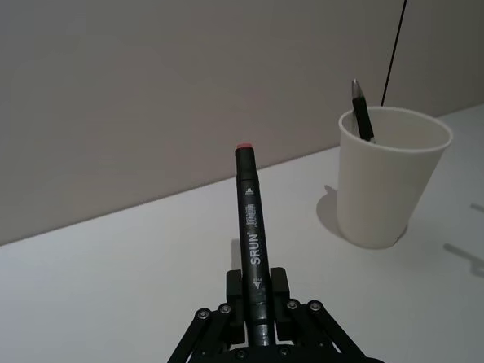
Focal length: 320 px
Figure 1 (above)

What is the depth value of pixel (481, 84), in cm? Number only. 57.0
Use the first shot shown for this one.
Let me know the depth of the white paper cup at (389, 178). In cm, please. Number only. 24.5
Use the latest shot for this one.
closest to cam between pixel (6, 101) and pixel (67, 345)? pixel (67, 345)
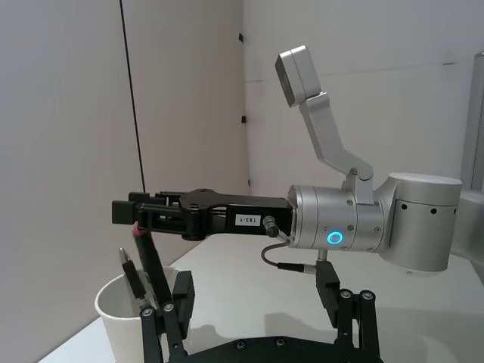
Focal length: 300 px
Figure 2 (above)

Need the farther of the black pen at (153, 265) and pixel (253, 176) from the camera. pixel (253, 176)
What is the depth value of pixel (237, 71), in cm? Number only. 76.3
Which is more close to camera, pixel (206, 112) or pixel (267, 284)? pixel (267, 284)
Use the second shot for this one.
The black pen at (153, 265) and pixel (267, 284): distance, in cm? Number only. 28.2
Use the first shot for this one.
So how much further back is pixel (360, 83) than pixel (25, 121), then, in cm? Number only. 16.0
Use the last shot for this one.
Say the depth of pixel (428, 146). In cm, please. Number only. 66.8
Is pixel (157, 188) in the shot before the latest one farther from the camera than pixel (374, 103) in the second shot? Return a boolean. False
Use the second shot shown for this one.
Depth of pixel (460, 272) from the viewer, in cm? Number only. 54.6
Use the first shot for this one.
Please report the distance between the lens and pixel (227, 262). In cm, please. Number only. 28.2
